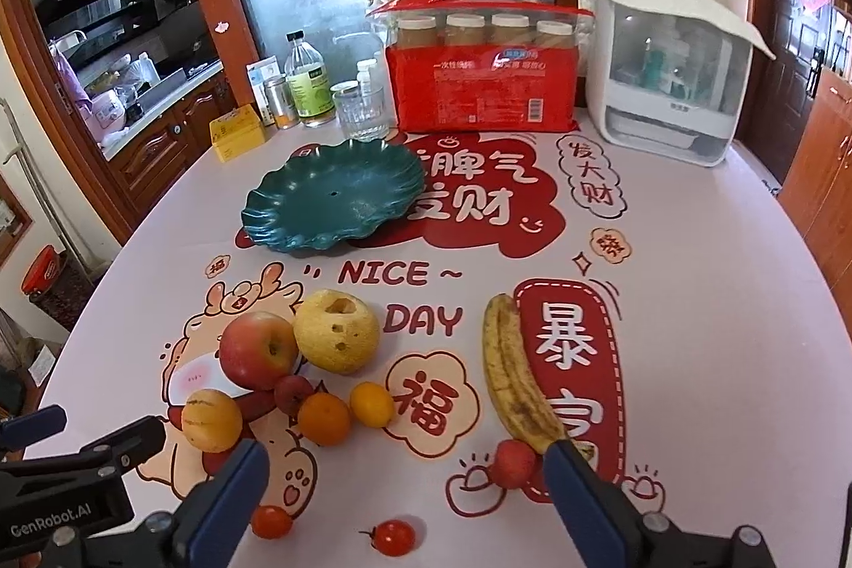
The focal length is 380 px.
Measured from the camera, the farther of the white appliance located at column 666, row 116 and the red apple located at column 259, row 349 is the white appliance.
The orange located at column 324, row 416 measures 40 mm across.
